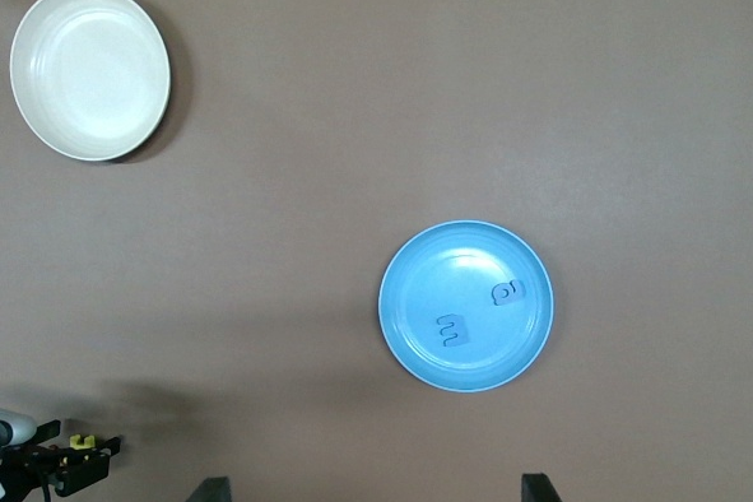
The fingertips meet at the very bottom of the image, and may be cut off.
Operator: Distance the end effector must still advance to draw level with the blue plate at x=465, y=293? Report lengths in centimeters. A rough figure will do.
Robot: Estimated 42 centimeters.
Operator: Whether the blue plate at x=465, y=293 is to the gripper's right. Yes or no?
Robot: Yes.
